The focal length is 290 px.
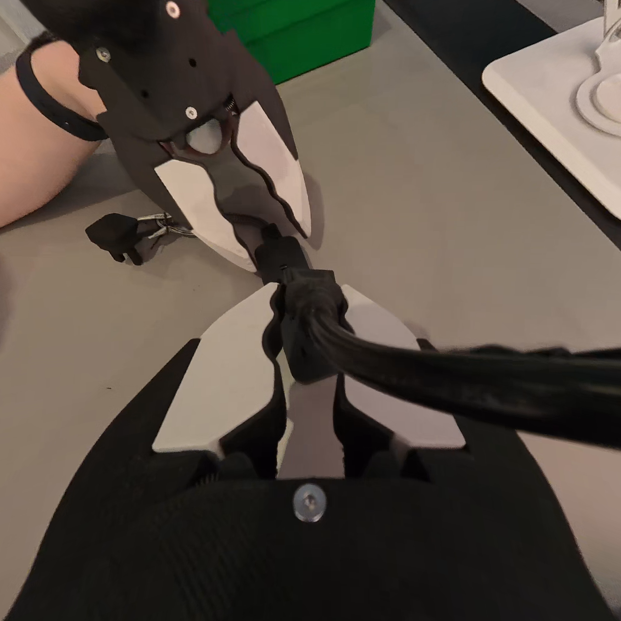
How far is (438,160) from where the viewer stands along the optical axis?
265 mm

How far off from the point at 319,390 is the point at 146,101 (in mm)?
206

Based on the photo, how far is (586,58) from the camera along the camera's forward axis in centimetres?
27.2

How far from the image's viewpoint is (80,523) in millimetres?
53

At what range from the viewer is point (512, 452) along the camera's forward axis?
0.204 ft

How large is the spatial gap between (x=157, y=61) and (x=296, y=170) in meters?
0.090

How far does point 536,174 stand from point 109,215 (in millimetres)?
378

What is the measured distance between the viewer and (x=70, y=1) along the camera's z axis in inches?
3.06

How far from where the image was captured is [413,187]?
0.855 ft

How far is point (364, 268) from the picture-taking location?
0.797 feet

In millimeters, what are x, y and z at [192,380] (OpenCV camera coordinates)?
(-33, 19, 81)

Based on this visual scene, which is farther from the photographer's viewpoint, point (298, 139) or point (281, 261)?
point (298, 139)

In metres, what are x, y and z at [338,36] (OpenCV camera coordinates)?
(0.032, -0.306, 0.310)

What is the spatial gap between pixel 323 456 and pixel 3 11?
9.058 feet

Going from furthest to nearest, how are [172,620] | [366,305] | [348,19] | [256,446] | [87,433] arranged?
[348,19], [87,433], [366,305], [256,446], [172,620]

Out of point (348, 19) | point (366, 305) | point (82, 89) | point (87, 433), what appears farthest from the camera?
point (348, 19)

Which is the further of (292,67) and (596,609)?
(292,67)

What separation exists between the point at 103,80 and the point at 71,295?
215mm

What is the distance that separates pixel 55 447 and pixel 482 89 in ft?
1.679

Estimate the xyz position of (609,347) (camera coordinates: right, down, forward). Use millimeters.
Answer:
(206, 25, 195)

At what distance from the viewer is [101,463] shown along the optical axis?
0.202ft

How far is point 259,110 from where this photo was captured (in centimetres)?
17.0

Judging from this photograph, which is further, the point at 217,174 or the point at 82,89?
the point at 217,174
